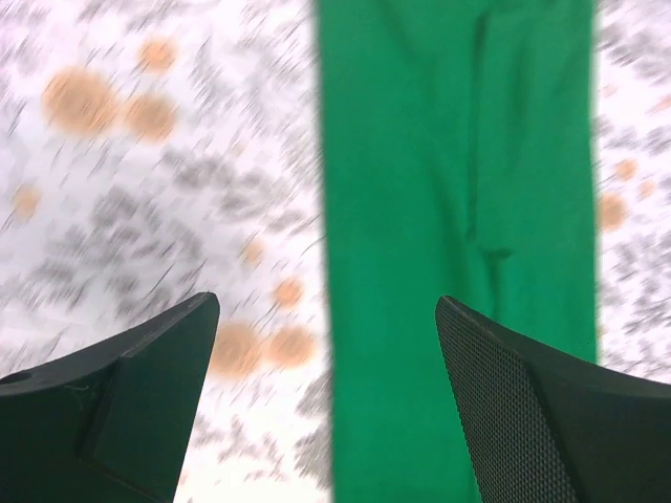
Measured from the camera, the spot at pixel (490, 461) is 10.0 centimetres away.
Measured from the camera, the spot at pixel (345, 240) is 28.5 centimetres away.
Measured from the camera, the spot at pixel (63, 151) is 24.6 centimetres away.
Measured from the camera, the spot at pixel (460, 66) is 29.4 centimetres away.
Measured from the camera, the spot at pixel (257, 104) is 26.8 centimetres away.
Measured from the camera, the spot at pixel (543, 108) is 31.3 centimetres away.
